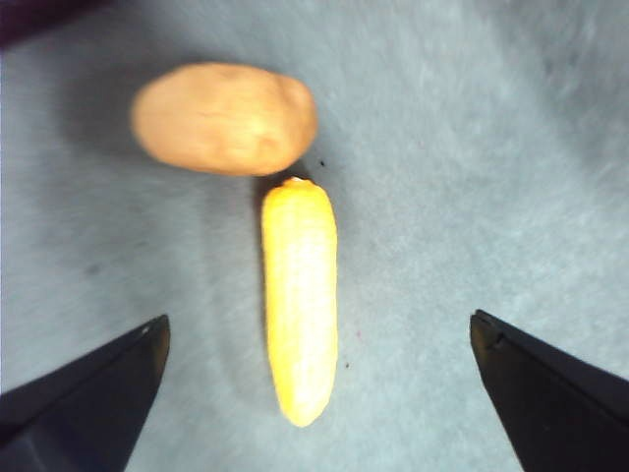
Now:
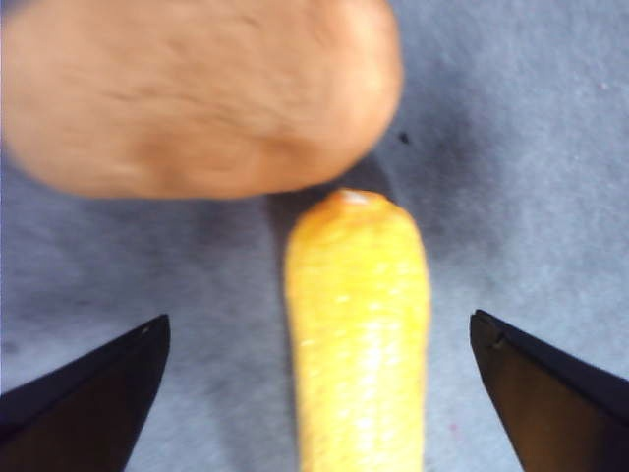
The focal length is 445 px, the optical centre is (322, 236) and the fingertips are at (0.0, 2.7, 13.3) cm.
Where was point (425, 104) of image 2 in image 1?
[332, 147]
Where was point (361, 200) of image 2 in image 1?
[300, 180]
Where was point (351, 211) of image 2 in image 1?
[295, 184]
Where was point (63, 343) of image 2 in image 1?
[125, 269]
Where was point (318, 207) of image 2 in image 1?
[278, 185]
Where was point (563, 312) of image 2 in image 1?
[415, 263]
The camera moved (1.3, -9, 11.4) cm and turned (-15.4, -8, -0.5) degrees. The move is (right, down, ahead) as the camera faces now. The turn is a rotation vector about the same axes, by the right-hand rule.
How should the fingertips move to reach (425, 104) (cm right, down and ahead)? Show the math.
Match in image 1: (332, 147)
Lens distortion: small
Without the rotation = (332, 147) rotated by (15.4, 8, 0.5) degrees = (401, 10)
Parallax in y = 10 - 104 = -94 px
Pixels from centre = 10 - 236 = -226 px
Depth = (focal length * move down - pixels from centre * move ahead) / parallax = (445 * (-9) - (-226) * 11.4) / (-94) = (-4005 - (-2576.4)) / (-94) = -1428.6 / (-94) = 15.2 cm
Right of the camera = (x - centre x) * depth / focal length = (425 - 322) * 15.2 / 445 = 3.5 cm
Down from the camera = (y - centre y) * depth / focal length = (104 - 236) * 15.2 / 445 = -4.5 cm
From the fingertips = (right, down, depth) - fingertips = (3.5, -4.5, 15.2) - (0.0, 2.7, 13.3) = (3.5, -7.2, 1.9) cm
If I closed now, would that point be between the fingertips? no
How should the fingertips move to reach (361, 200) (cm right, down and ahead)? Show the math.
Match in image 1: (300, 180)
Lens distortion: small
Without the rotation = (300, 180) rotated by (15.4, 8, 0.5) degrees = (364, 51)
Parallax in y = 51 - 200 = -149 px
Pixels from centre = 51 - 236 = -185 px
Depth = (focal length * move down - pixels from centre * move ahead) / parallax = (445 * (-9) - (-185) * 11.4) / (-149) = (-4005 - (-2109)) / (-149) = -1896 / (-149) = 12.7 cm
Right of the camera = (x - centre x) * depth / focal length = (361 - 322) * 12.7 / 445 = 1.1 cm
Down from the camera = (y - centre y) * depth / focal length = (200 - 236) * 12.7 / 445 = -1.0 cm
From the fingertips = (right, down, depth) - fingertips = (1.1, -1.0, 12.7) - (0.0, 2.7, 13.3) = (1.1, -3.7, -0.6) cm
If I closed now, would that point be between the fingertips? no
